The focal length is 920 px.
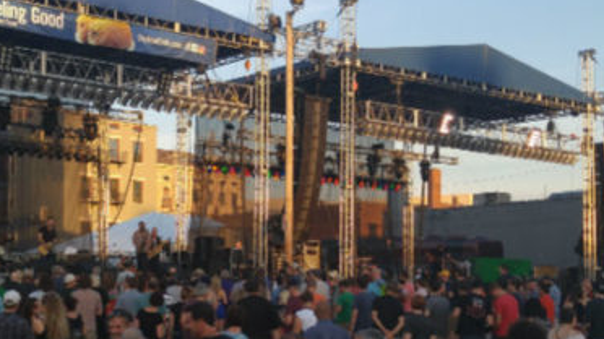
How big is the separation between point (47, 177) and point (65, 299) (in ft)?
122

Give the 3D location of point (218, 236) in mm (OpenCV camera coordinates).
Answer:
(-2892, 2299, 31326)

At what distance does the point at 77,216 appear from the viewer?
50107mm

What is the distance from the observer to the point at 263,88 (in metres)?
30.6

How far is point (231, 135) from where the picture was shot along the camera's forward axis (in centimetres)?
3625

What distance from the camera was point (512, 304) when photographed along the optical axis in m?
13.2

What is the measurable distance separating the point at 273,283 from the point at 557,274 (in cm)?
2077

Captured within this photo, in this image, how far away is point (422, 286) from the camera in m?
17.4

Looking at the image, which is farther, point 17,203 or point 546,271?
point 17,203

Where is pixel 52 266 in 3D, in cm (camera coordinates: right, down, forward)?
(-618, 241, 2233)

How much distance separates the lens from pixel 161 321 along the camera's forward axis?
1154 cm

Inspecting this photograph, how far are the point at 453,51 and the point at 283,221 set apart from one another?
1108 cm

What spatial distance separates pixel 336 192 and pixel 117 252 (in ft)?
77.9

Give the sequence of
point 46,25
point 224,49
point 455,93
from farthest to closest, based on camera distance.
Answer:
point 455,93 > point 224,49 > point 46,25

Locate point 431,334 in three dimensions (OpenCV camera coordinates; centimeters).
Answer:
(191, 247, 1363)

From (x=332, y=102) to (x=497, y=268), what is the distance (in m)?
9.04

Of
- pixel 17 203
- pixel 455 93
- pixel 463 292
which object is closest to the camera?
pixel 463 292

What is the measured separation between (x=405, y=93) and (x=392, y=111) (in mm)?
930

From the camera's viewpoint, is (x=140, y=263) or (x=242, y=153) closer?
(x=140, y=263)

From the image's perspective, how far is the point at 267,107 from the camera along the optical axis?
3027 centimetres

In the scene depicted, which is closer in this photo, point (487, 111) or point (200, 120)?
point (200, 120)

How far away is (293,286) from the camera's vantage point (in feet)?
55.2

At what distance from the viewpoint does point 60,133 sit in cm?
3029
